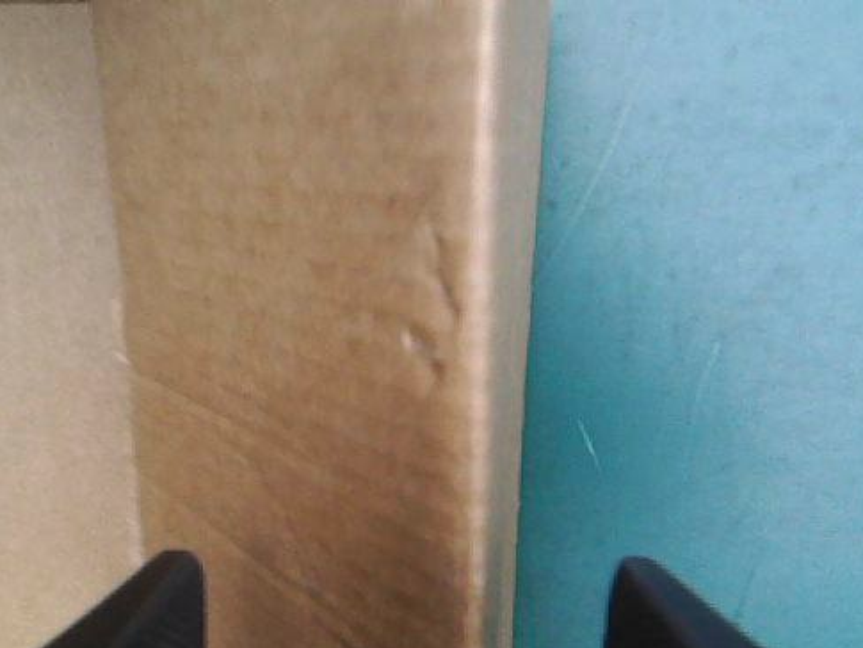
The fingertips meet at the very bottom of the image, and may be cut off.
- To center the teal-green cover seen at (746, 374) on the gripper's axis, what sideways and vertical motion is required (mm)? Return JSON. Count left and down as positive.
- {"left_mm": -77, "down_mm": -6}
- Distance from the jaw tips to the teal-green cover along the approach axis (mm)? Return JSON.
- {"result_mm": 82}
